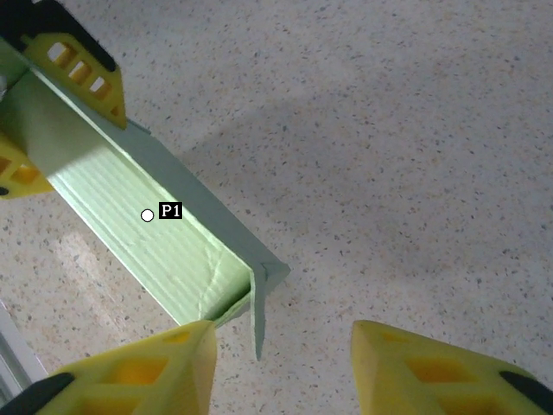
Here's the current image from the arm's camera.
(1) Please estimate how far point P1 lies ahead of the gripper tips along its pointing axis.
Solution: 0.058 m
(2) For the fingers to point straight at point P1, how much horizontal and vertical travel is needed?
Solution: left: 0.056 m and up: 0.008 m
